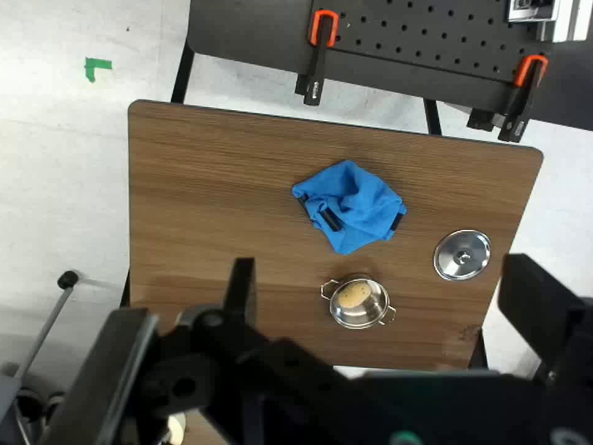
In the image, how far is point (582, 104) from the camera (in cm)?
65.1

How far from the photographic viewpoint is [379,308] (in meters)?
0.78

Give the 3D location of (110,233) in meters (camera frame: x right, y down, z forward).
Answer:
(-0.616, 0.038, 1.514)

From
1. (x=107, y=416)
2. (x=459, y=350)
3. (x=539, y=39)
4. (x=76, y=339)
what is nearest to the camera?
(x=107, y=416)

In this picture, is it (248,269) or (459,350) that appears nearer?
(248,269)

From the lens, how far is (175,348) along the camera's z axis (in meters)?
0.11

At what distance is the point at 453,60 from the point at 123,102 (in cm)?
102.7

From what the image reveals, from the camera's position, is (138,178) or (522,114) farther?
(138,178)

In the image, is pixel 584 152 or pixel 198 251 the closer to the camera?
pixel 198 251

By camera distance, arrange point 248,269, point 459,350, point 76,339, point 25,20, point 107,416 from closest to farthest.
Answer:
point 107,416 → point 248,269 → point 459,350 → point 25,20 → point 76,339

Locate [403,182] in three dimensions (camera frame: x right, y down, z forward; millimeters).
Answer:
(165, -63, 699)

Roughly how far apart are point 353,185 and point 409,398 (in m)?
0.61

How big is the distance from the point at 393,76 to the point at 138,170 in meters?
0.39

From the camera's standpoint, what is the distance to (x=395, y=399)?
8.1cm

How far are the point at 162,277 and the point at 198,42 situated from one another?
1.215 ft

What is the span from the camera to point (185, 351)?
11.2cm

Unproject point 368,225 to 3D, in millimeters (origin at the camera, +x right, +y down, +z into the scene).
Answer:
(110, 4, 689)

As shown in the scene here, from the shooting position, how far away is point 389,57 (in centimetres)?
60.8

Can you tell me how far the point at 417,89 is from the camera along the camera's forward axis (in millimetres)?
632

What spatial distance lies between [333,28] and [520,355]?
5.609ft

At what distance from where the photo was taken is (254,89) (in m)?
1.34

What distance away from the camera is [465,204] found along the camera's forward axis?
28.22 inches

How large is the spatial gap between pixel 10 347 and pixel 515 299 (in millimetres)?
1941
